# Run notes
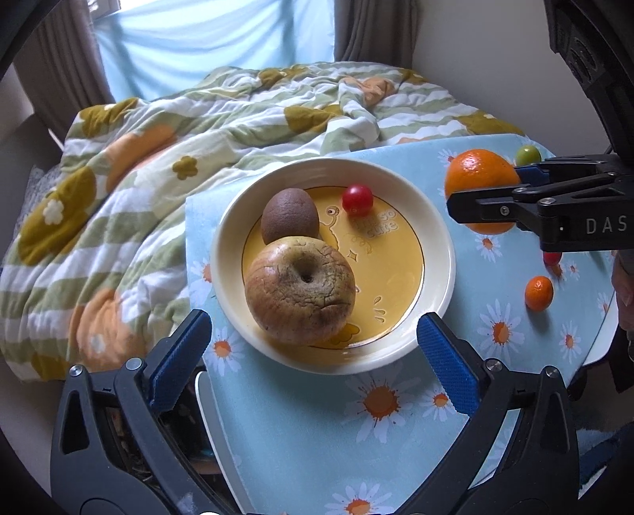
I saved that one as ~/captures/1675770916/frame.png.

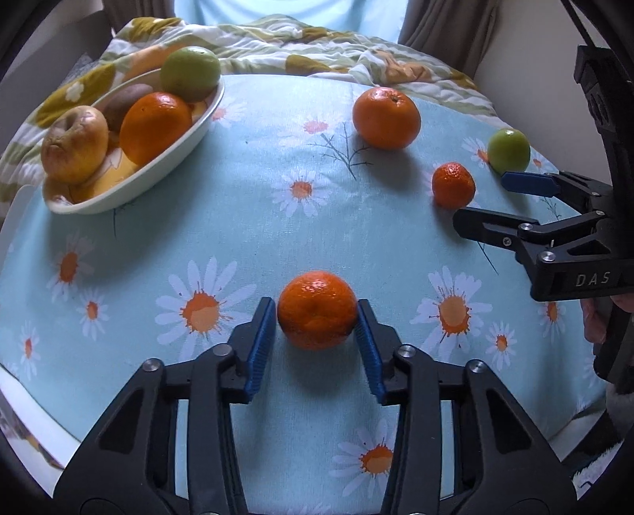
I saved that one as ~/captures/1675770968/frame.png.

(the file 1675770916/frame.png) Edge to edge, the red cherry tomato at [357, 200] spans 2.9 centimeters.
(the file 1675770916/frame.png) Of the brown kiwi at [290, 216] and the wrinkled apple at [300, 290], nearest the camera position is the wrinkled apple.
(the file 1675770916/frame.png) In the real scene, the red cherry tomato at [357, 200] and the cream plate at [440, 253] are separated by 8.8 centimeters, point to point.
